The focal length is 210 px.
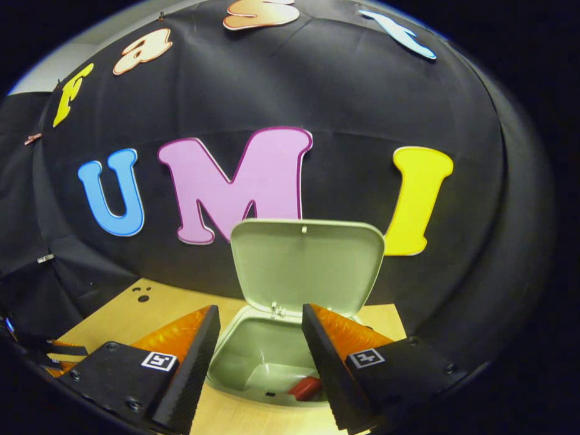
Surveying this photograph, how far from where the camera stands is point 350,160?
0.37 meters

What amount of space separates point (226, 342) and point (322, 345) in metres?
0.21

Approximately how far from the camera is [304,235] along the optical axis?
0.706 feet

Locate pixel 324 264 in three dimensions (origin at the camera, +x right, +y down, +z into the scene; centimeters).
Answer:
(4.1, 6.1, 23.0)

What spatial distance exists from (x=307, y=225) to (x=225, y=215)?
291 mm

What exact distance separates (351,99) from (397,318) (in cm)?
72.6

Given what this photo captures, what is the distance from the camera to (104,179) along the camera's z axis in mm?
405

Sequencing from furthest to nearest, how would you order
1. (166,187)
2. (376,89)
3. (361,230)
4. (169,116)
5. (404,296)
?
1. (404,296)
2. (166,187)
3. (169,116)
4. (376,89)
5. (361,230)

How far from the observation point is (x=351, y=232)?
0.20m

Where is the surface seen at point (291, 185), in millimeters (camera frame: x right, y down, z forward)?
(4, -73, 401)

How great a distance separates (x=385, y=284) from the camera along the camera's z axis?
0.54 metres

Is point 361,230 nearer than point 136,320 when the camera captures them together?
Yes

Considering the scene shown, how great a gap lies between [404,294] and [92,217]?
1160mm

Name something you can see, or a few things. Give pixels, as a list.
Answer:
- garbage bin [257,362]
- pop can [305,388]

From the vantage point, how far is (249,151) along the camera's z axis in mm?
374

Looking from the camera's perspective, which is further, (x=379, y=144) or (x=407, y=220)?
(x=407, y=220)

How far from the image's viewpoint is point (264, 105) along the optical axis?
334 mm

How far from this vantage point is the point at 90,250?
57.7 cm
